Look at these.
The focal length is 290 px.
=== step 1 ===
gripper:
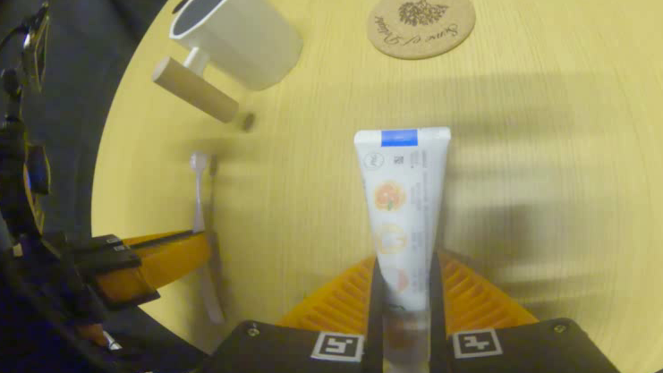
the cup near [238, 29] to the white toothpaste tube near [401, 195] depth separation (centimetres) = 5.5
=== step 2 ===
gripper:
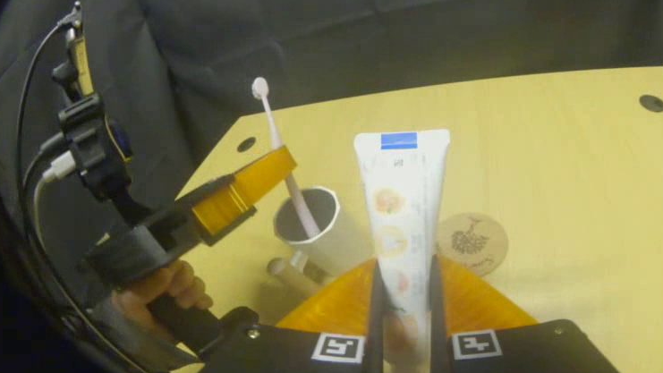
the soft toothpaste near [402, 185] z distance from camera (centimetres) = 11.0
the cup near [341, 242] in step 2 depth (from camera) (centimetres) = 27.1
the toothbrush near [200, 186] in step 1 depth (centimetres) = 25.0
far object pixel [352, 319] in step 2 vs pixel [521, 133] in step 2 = pixel [521, 133] in step 2
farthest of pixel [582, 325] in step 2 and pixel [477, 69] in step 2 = pixel [477, 69] in step 2
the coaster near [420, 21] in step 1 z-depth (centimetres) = 17.4
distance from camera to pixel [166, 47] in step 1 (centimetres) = 38.4
